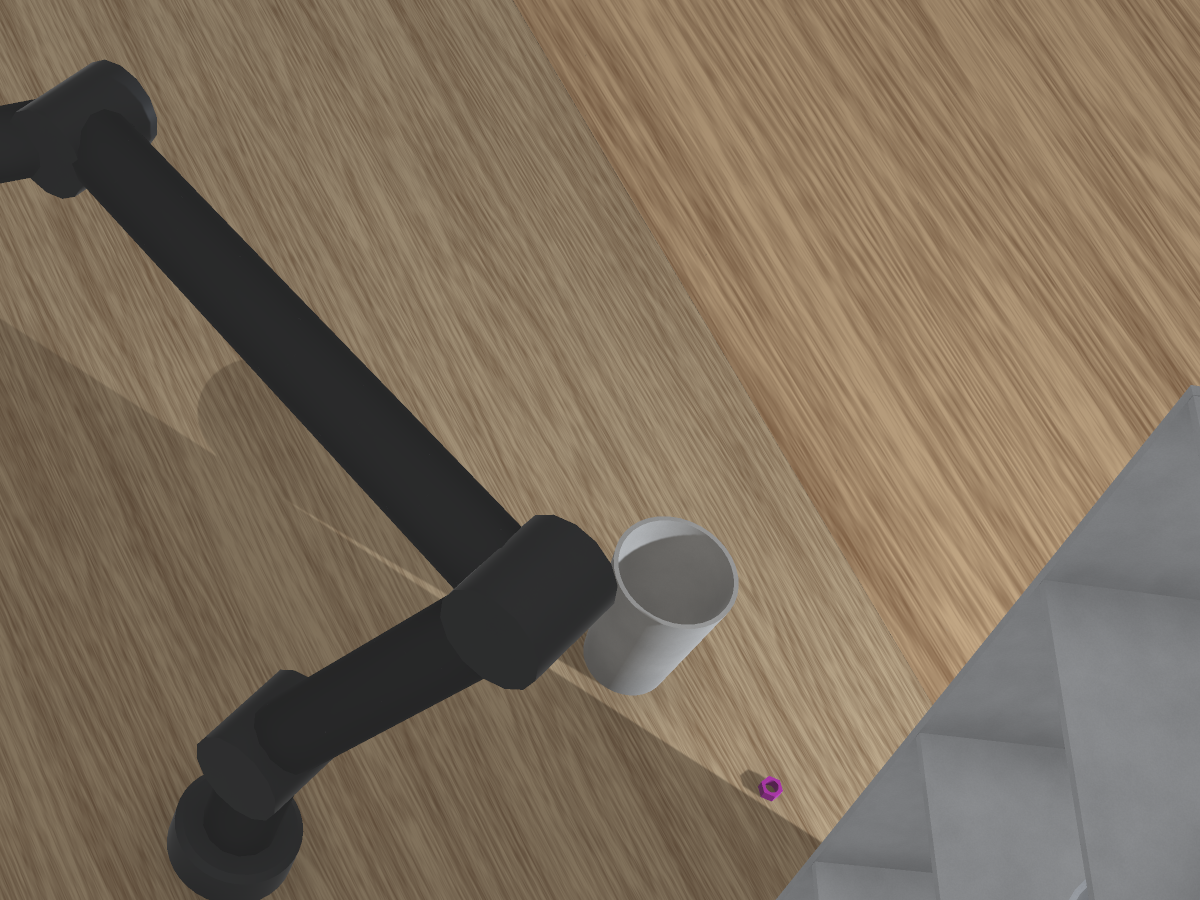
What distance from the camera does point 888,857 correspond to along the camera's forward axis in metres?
1.50

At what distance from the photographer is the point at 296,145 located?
1.88 m

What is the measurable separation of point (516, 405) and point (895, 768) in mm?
495

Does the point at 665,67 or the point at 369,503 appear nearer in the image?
the point at 369,503

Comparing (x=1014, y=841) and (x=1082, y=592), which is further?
(x=1014, y=841)

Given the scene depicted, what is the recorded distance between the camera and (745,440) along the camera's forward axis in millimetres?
1853

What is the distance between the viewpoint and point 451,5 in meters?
2.00

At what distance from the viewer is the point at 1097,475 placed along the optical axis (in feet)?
9.73

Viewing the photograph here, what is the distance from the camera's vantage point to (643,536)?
1.67 meters

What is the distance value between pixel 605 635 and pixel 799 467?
3.938 feet

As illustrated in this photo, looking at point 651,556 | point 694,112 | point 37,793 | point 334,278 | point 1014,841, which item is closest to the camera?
point 1014,841

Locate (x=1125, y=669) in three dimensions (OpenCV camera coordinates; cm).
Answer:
(24.1, 10.1, 124.4)

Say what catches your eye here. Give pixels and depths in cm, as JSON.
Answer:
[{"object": "nut", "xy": [772, 783], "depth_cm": 169.9}]

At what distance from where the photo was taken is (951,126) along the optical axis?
3.21 metres

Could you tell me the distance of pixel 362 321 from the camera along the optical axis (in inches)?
71.39

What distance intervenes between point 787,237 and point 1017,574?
469 millimetres

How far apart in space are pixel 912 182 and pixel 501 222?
51.91 inches

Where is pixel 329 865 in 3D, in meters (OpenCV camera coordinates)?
(-0.158, 0.243, 1.581)
